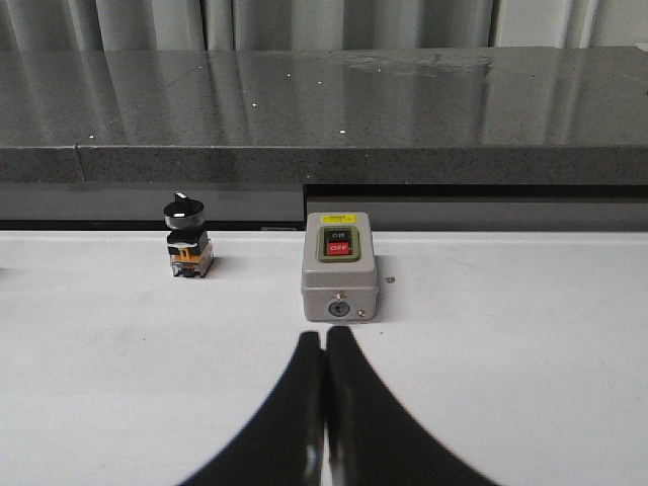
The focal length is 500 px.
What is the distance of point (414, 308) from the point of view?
41.0cm

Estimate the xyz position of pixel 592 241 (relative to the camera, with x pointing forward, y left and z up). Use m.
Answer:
(0.500, -0.270, -0.010)

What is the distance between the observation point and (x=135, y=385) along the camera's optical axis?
0.340 meters

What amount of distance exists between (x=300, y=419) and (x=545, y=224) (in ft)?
1.642

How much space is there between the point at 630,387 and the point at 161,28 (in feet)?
3.536

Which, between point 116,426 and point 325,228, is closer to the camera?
point 116,426

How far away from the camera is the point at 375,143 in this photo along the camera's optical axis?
0.490 meters

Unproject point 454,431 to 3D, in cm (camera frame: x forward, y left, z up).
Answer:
(30.2, -8.0, -12.0)

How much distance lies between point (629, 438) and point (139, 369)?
0.316m

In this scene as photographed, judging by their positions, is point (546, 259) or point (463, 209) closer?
point (546, 259)

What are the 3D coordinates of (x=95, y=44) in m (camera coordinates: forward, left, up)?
(1.119, 0.501, 0.416)

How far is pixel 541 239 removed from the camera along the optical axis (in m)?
0.504

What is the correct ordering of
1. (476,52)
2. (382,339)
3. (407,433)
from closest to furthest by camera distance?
(407,433), (382,339), (476,52)

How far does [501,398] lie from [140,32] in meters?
1.095

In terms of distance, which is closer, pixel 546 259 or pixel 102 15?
pixel 546 259

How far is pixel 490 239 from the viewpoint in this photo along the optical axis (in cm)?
50.6

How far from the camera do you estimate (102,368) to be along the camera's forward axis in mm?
355

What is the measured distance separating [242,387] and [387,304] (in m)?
0.140

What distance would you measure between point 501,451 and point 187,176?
36.4 cm

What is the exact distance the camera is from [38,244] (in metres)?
0.517

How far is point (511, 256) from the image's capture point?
47.8 centimetres

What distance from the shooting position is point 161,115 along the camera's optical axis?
591mm

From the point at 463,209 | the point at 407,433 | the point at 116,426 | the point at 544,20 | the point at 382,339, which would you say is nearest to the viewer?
the point at 407,433
